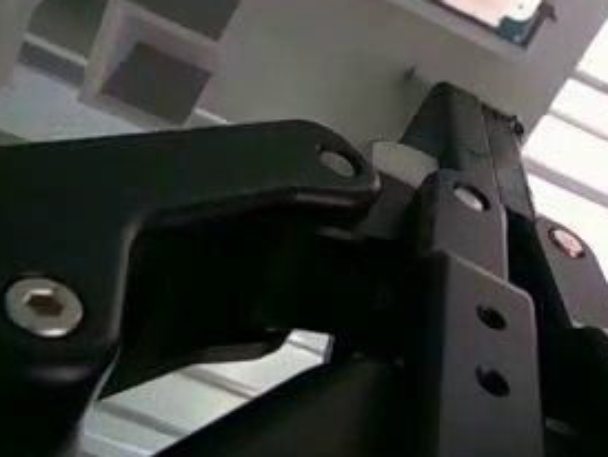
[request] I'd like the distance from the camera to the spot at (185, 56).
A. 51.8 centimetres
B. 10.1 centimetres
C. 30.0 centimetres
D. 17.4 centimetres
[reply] C
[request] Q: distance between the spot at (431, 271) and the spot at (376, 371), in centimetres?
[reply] 1.5 centimetres
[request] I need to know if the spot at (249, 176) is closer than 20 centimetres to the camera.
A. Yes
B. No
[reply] A
